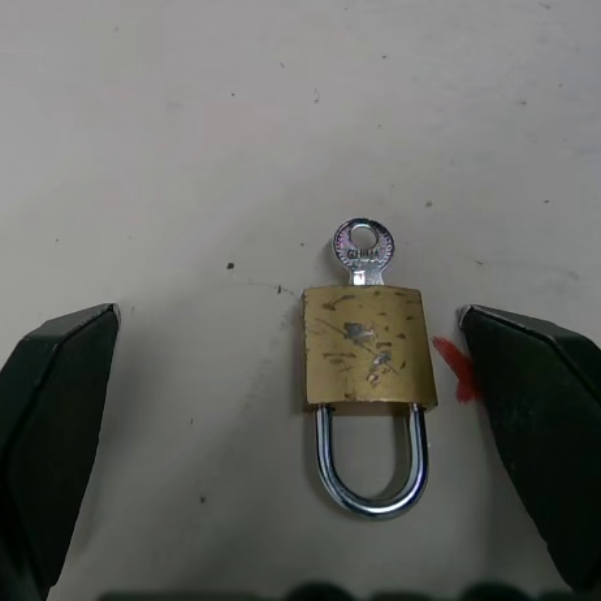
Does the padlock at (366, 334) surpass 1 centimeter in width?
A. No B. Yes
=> B
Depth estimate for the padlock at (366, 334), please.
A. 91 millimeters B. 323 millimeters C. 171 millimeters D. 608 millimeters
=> A
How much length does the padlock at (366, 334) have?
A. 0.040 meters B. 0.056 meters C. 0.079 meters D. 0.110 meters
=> B
